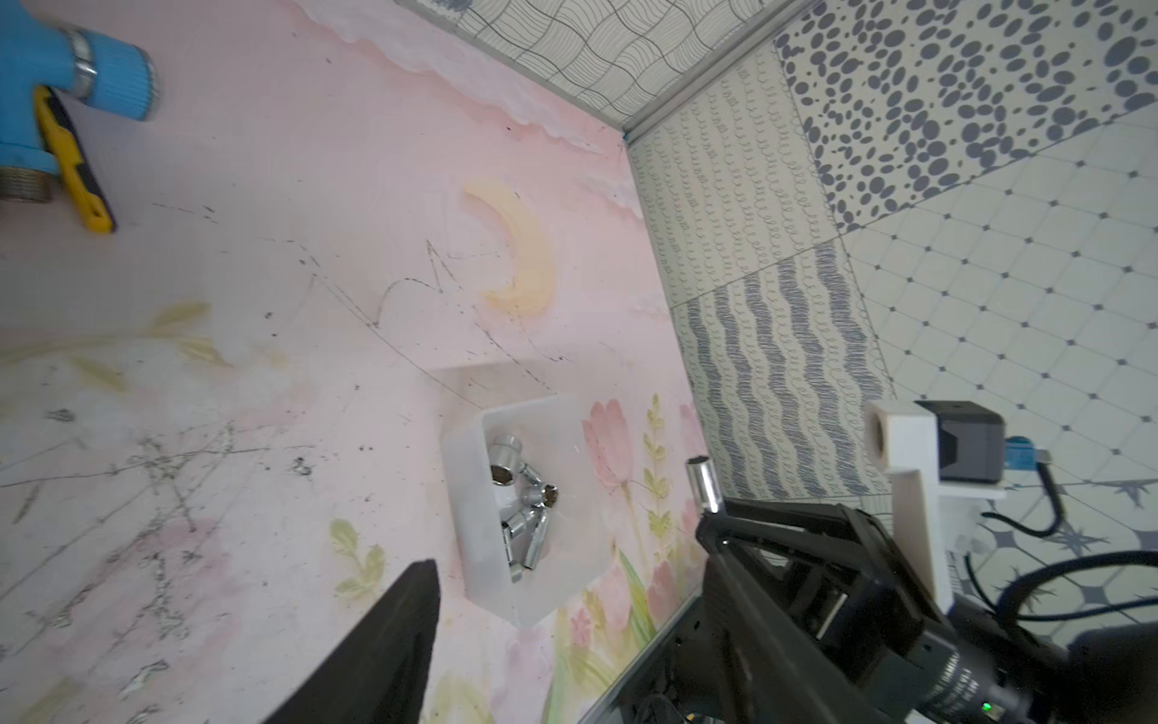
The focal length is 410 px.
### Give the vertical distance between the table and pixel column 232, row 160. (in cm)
0.0

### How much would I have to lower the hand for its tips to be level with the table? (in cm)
24.8

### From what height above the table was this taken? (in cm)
32.4

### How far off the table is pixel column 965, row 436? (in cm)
32.2

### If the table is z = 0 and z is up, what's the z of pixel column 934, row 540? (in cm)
29.9

